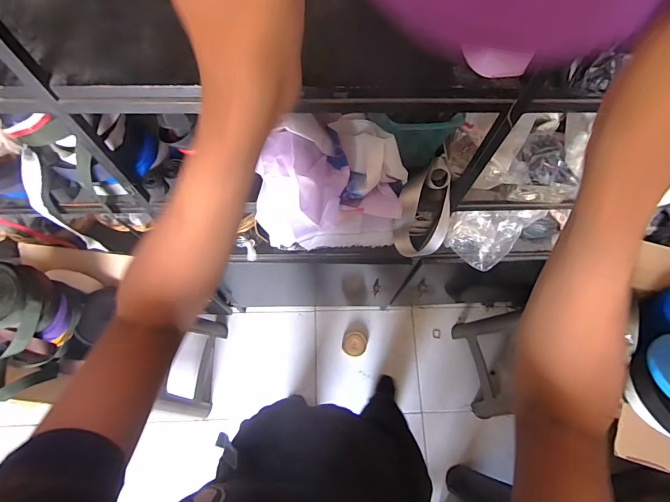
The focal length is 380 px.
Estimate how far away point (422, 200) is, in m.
0.69
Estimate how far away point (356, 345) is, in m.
1.48
